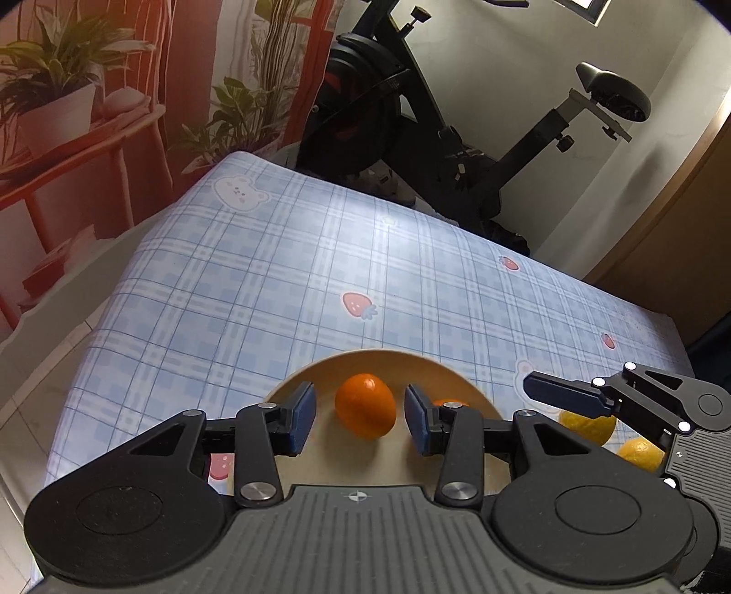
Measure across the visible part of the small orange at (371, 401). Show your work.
Real span ≈ 3.2 cm
Endpoints: (346, 427), (387, 386)
Apparent span = √((387 - 346)² + (427 - 386)²) = 58 px
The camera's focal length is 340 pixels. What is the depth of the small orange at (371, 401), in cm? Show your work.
Depth = focal length × real span / apparent span = 340 × 3.2 / 58 = 18.8 cm
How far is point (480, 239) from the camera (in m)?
0.404
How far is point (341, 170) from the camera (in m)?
1.066
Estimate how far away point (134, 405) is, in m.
0.176
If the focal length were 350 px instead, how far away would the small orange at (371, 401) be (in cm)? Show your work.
Depth = focal length × real span / apparent span = 350 × 3.2 / 58 = 19.3 cm
